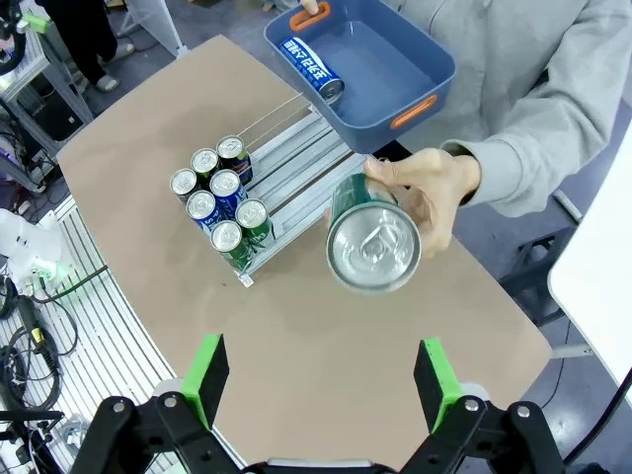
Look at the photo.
| point column 597, row 180 distance from viewpoint (millimeters) | 1726 |
| point column 183, row 104 distance from viewpoint (millimeters) | 808 |
| point column 449, row 350 distance from viewpoint (millimeters) | 620 |
| point column 86, row 327 distance from viewpoint (millimeters) | 773 |
